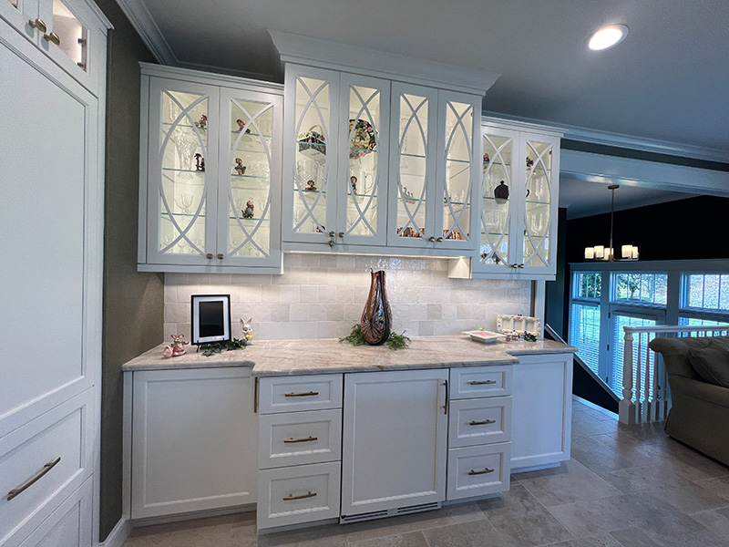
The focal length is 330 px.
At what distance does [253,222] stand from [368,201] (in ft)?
2.42

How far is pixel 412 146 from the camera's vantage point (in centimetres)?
222

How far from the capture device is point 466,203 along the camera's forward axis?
2.32 metres

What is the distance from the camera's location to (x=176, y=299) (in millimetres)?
2240

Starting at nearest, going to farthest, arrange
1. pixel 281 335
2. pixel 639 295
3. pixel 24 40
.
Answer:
pixel 24 40
pixel 281 335
pixel 639 295

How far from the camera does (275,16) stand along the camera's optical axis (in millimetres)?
1776

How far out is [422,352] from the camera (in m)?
2.14

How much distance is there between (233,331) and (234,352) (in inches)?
13.2

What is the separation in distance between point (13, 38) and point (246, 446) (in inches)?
77.9

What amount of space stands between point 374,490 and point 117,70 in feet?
8.46

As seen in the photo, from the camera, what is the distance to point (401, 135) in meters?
2.20

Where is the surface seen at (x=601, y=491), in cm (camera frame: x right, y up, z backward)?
(161, -148, -224)

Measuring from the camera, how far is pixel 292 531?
5.95 feet

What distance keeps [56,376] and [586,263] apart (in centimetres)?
881

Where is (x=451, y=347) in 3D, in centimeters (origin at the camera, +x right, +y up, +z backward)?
(60, -51, -228)

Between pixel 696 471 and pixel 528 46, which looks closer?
pixel 528 46

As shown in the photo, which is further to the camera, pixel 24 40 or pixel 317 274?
pixel 317 274

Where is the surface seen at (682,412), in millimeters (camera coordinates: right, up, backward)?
(2813, -1231, -2928)

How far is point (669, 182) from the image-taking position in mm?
3402

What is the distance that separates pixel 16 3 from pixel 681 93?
145 inches

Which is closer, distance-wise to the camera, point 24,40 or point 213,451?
point 24,40

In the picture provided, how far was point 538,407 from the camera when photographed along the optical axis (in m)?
2.37

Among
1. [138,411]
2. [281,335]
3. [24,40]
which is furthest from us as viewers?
[281,335]
